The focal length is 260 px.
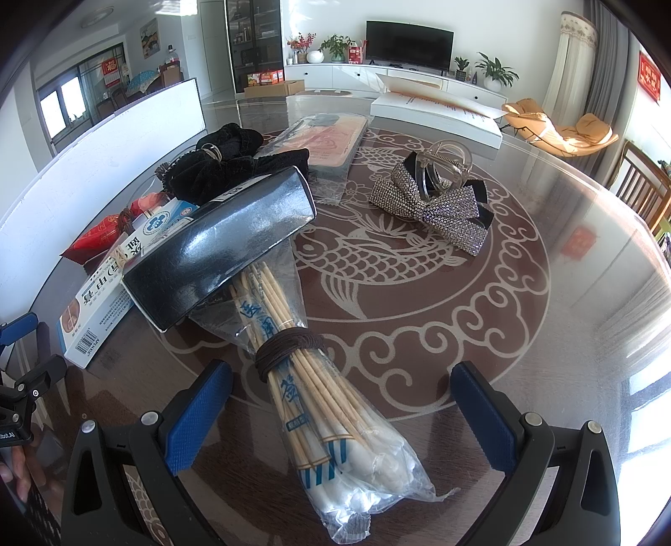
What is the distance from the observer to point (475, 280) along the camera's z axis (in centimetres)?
14.5

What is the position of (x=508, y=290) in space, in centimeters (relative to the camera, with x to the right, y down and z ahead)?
(10.9, 0.1, 14.1)

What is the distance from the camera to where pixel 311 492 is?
2.37 inches

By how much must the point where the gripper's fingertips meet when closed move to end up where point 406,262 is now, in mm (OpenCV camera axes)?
(40, -52, 24)

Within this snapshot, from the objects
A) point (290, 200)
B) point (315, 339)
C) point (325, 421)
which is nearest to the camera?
point (325, 421)

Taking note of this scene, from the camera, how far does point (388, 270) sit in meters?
0.150

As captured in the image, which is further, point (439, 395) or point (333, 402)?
point (439, 395)

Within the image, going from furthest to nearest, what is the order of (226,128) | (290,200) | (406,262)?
(226,128), (406,262), (290,200)

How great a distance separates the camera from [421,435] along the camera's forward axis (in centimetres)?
9.6

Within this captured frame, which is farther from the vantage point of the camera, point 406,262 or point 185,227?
point 406,262

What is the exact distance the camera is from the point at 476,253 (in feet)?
0.506

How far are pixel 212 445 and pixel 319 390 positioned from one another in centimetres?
6.5

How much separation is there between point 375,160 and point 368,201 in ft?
0.250

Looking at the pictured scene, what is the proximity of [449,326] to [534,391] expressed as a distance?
6.4 cm

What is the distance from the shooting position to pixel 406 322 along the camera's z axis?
12.9 centimetres

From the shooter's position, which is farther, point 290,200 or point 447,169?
point 447,169

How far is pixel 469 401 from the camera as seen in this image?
0.284 ft

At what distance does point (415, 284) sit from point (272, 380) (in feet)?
0.312

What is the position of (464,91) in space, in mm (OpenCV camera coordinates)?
(1198, -1892, 1728)

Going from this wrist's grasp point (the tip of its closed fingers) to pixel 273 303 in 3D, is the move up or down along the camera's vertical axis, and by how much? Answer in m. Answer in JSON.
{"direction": "up", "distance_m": 0.030}

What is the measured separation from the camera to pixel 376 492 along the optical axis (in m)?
0.060

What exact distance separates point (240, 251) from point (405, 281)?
0.090 metres

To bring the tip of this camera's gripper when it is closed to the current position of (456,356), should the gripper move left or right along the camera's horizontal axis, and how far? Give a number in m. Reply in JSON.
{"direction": "right", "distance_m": 0.058}

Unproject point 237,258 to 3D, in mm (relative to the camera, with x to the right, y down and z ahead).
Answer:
(-47, -14, 112)

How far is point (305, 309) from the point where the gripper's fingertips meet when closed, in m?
0.032

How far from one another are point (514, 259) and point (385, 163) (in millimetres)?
151

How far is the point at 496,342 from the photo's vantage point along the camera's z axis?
4.75 inches
